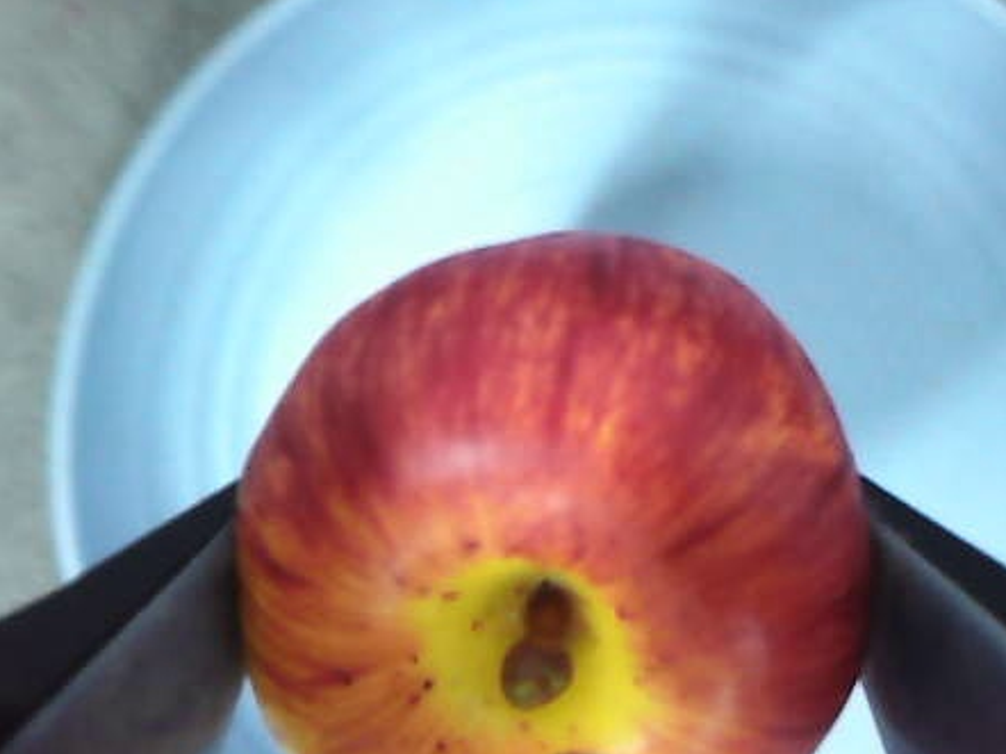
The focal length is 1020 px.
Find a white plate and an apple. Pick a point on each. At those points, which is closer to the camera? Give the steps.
White plate: pixel (747, 76), depth ≈ 18.6 cm
Apple: pixel (554, 513), depth ≈ 9.2 cm
Comparison: 9.2 < 18.6
Closer: apple
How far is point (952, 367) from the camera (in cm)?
19.1
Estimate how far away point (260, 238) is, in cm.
19.6
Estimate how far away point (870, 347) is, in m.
0.19
